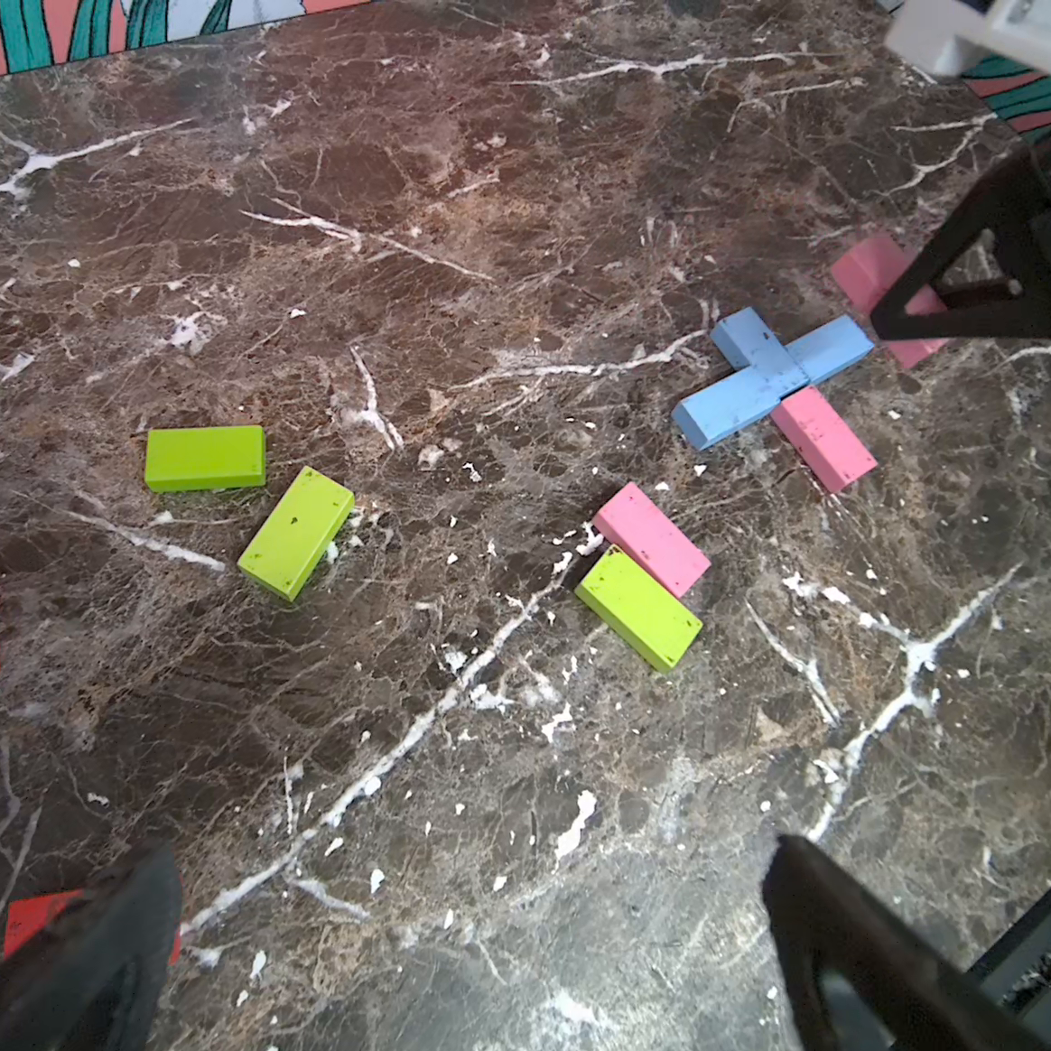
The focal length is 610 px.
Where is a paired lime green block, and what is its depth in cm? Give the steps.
Pixel: (192, 457)
Endpoints: (146, 460), (265, 456)
Apparent span = √((265 - 146)² + (460 - 456)²) = 119 px
Actual span ≈ 6.0 cm
Distance = focal length · actual span / apparent span = 610 · 6.0 / 119 = 30.8 cm
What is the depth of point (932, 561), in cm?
36.5
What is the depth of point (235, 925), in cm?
25.6
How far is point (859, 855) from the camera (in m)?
0.297
